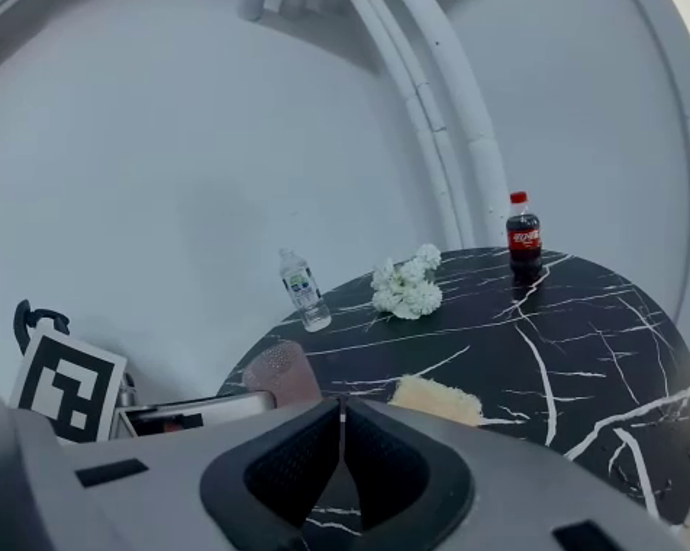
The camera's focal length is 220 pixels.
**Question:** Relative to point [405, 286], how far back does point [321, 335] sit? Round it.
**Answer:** by 6 centimetres

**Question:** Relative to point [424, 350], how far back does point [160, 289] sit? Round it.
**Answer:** by 34 centimetres

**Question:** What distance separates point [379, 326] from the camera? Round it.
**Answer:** It's roughly 40 centimetres from the lens.

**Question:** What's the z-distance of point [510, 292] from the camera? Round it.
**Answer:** 34 centimetres, roughly.

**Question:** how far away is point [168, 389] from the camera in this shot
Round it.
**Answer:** I'd say 66 centimetres.

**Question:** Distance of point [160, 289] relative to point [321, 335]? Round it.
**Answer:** My estimate is 64 centimetres.

